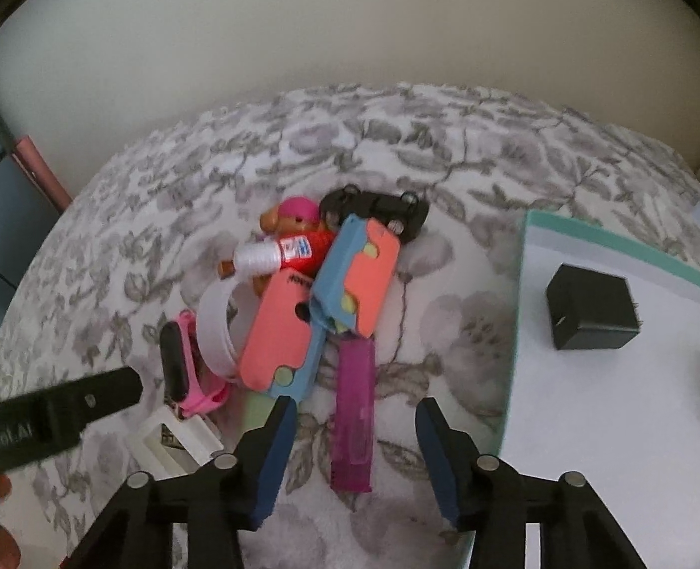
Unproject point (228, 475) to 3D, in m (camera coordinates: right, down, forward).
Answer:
(-0.033, 0.049, 0.065)

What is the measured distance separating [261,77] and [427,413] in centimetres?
60.8

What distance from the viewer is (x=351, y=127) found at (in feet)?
0.977

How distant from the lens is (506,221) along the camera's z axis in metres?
0.206

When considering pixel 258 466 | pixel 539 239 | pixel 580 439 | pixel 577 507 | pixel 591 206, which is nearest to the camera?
pixel 577 507

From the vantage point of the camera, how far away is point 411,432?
140mm

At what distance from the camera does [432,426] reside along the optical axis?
9.2cm

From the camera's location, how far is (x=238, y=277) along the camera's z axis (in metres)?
0.168

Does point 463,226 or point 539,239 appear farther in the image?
point 463,226

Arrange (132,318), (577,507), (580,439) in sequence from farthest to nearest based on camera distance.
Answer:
(132,318), (580,439), (577,507)

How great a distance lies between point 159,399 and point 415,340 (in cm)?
18.0

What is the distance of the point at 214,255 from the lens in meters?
0.245

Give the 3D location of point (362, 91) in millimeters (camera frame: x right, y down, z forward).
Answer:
(17, -289, 393)

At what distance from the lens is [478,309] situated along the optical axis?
171 millimetres

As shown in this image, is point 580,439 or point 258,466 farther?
point 580,439

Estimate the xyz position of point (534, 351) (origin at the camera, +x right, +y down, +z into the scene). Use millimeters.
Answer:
(103, 35, 146)

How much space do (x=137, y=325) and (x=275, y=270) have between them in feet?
0.518

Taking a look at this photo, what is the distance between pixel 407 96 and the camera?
1.173ft

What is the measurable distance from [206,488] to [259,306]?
4.32 inches

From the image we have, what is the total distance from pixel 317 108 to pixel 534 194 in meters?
0.308

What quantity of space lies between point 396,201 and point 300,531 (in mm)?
206

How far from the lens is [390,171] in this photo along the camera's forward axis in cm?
25.9
